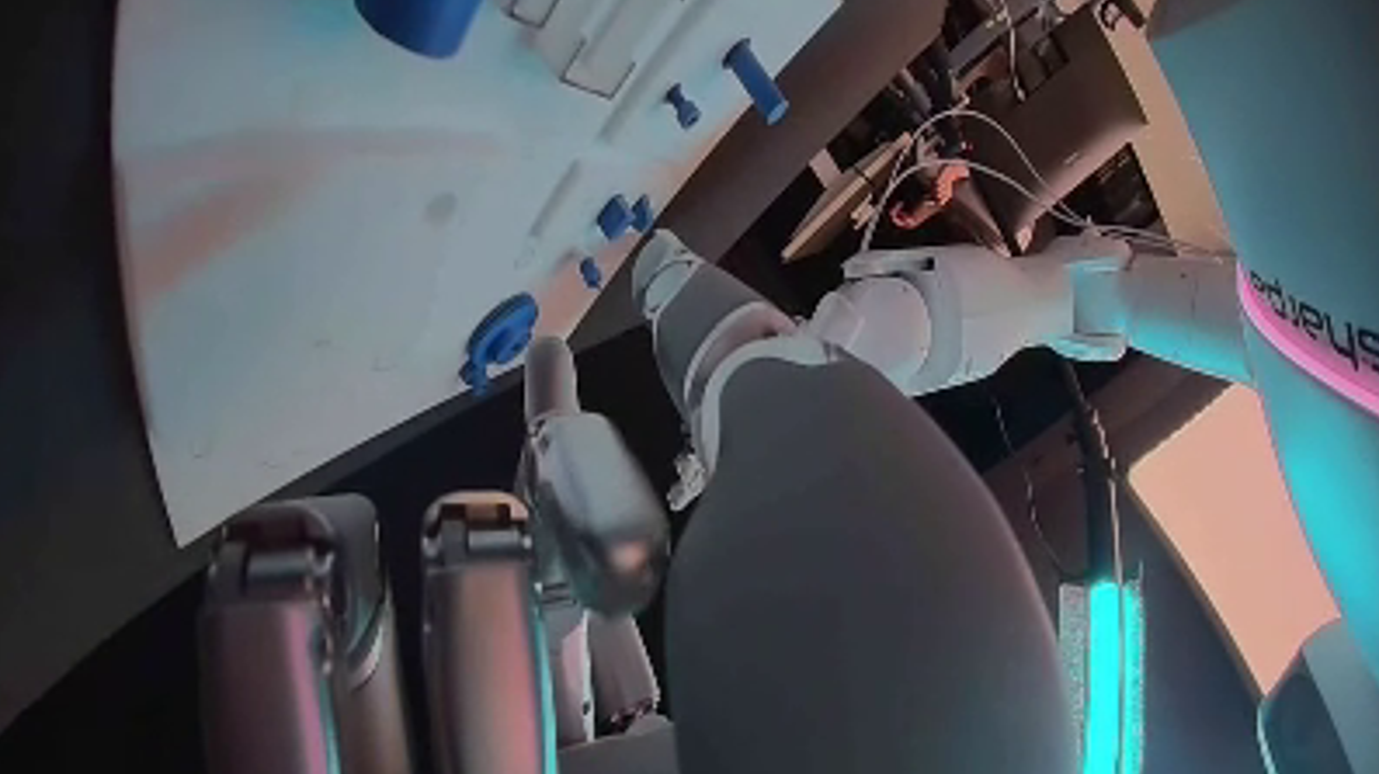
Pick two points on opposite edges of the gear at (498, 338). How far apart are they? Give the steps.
Physical span ≈ 7.3 cm
Opposite edges: (461, 377), (534, 303)
Apparent span = sqrt((534 - 461)^2 + (377 - 303)^2) = 104 px
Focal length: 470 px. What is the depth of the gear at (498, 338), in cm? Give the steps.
Distance from the camera = focal length * physical span / apparent span = 470 * 7.3 / 104 = 33.0 cm
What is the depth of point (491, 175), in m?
0.195
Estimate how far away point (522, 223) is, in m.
0.248
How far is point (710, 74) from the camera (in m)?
0.247
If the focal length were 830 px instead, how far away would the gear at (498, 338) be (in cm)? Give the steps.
Distance from the camera = focal length * physical span / apparent span = 830 * 7.3 / 104 = 58.3 cm
